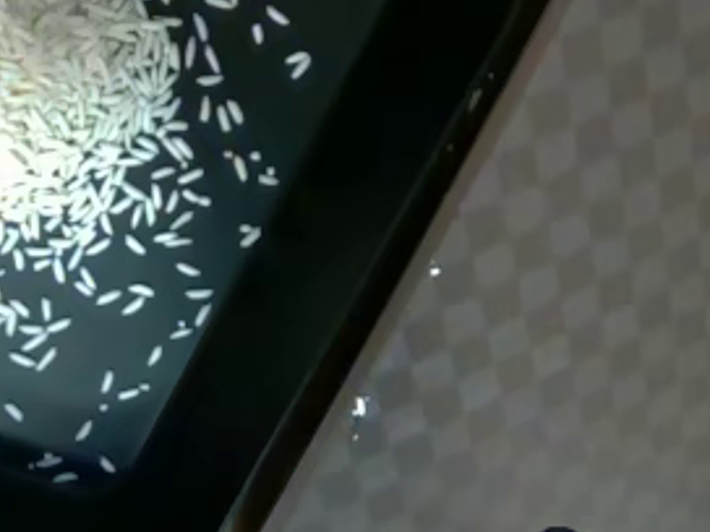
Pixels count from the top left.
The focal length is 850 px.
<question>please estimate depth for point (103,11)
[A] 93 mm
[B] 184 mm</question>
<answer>B</answer>
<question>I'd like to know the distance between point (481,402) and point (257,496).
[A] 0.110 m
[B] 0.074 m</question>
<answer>B</answer>
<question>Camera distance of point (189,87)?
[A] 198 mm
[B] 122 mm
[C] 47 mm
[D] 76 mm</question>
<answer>A</answer>
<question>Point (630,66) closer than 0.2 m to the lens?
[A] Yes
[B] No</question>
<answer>B</answer>
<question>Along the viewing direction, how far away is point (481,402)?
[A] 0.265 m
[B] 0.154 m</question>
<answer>A</answer>
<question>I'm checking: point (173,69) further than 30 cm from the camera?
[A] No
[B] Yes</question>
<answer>A</answer>
